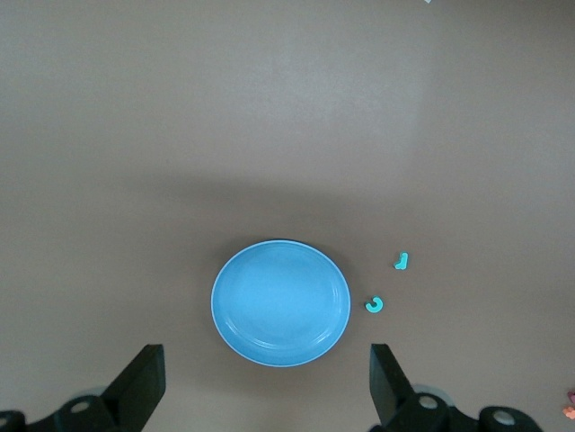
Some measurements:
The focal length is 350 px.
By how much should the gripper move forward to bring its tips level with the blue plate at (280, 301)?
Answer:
13.5 in
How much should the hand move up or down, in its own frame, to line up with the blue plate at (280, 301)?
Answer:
3.5 in down
